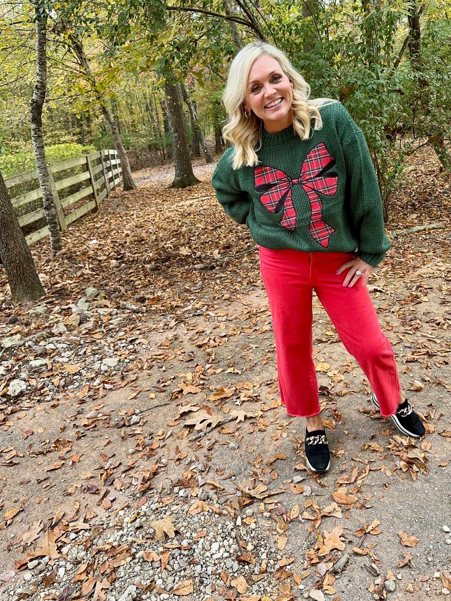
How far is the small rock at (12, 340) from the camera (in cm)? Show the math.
Endpoints: (0, 345), (24, 338)
Physical size: about 22.3 cm
Size in pixels = sqrt((24 - 0)^2 + (345 - 338)^2) = 25 px
Focal length: about 460 px
Distance from the camera = focal length * physical size / size in pixels = 460 * 22.3 / 25 = 410.3 cm
